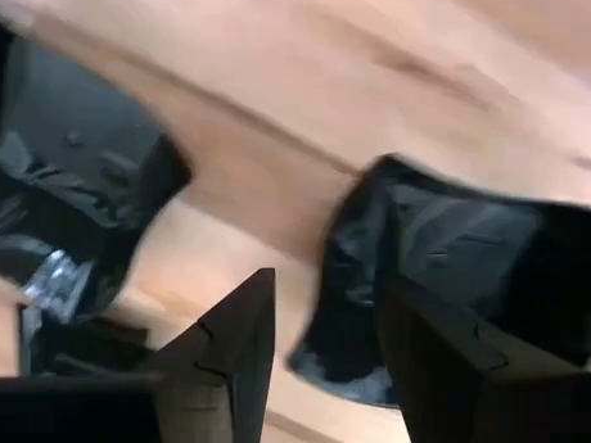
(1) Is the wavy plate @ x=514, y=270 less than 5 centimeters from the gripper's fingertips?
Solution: No
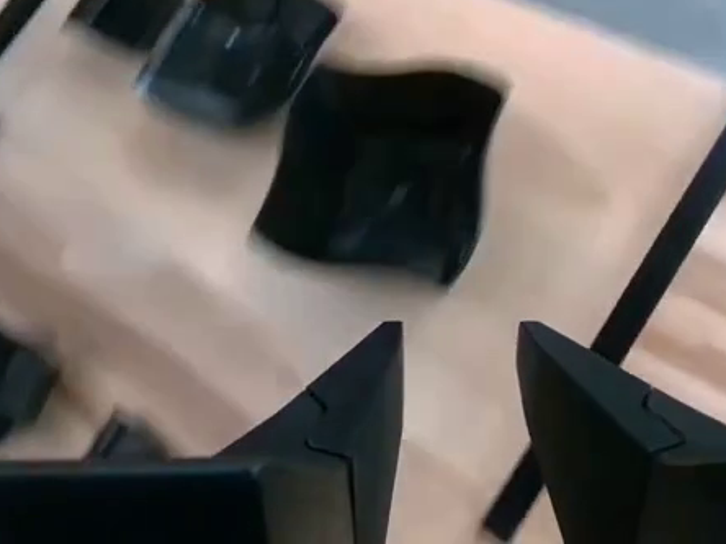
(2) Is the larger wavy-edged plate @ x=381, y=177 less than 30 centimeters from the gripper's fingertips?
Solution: Yes
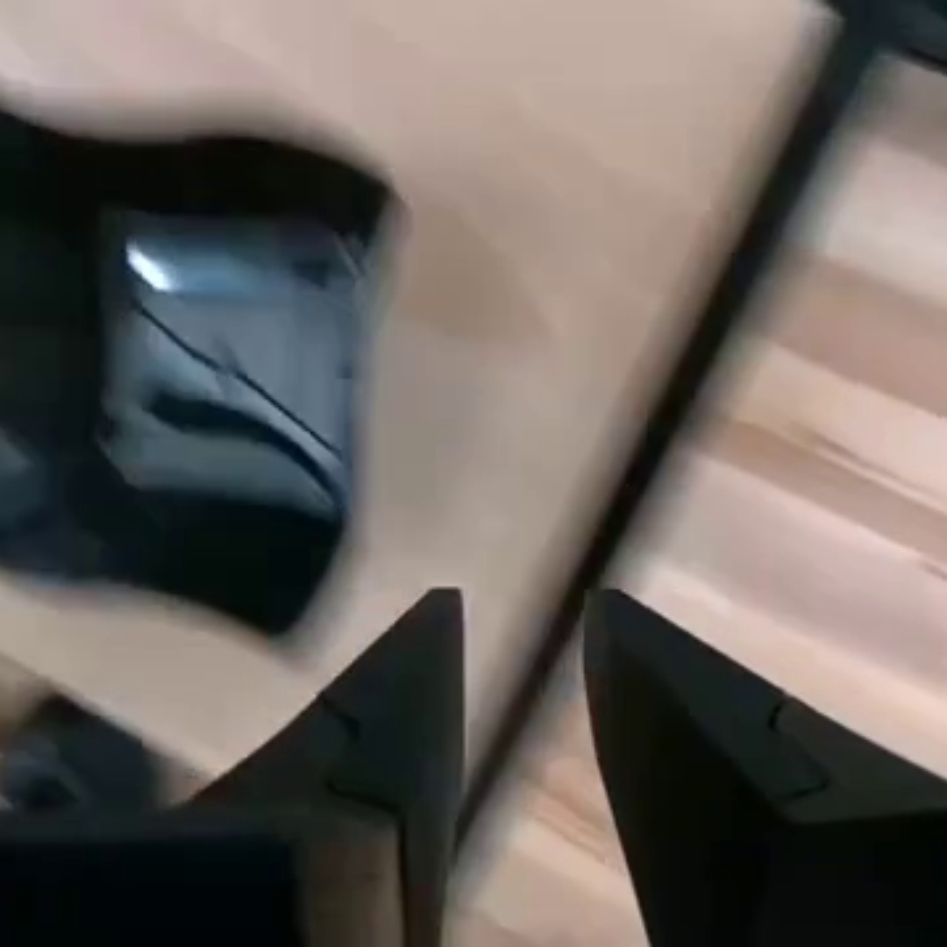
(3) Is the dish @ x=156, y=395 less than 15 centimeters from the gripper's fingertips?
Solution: Yes
